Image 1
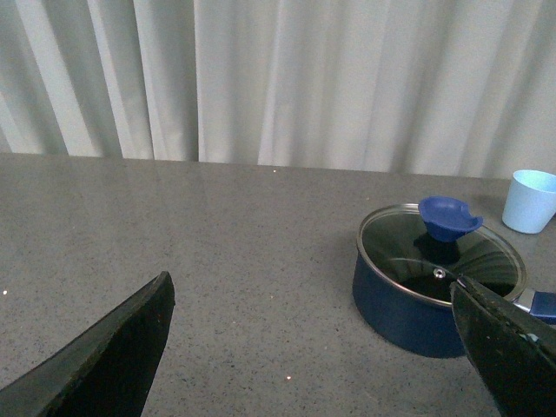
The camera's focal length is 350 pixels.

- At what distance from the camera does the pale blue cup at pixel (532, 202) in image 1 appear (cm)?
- Maybe 51.9 centimetres.
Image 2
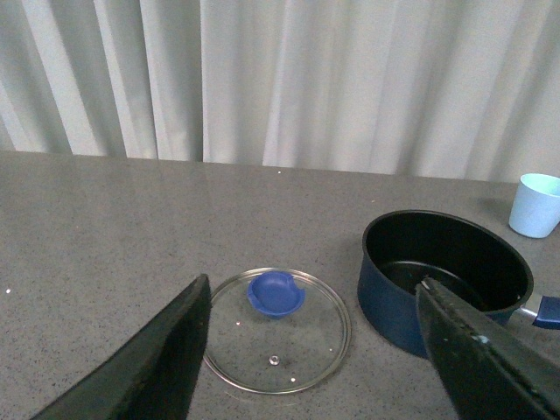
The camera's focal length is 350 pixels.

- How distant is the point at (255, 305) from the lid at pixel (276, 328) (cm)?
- I get 5.8 centimetres.
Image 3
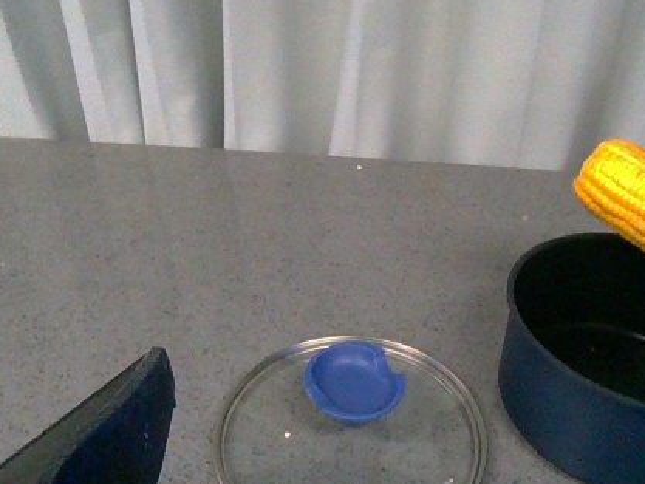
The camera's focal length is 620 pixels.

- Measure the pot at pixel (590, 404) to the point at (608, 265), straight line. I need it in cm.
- Somewhere around 14.9 centimetres.
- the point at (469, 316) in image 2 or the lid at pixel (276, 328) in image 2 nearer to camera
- The point at (469, 316) in image 2, I think.
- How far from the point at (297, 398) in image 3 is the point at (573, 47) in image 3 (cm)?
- That's roughly 47.0 centimetres.
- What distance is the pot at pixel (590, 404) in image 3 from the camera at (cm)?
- I'd say 31.9 centimetres.
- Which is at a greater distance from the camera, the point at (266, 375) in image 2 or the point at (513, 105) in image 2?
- The point at (513, 105) in image 2 is deeper.
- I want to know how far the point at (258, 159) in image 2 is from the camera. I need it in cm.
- Approximately 75.3 centimetres.
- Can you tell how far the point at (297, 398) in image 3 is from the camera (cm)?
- Its depth is about 41.7 centimetres.
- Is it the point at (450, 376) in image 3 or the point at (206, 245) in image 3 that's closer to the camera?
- The point at (450, 376) in image 3, by the look of it.
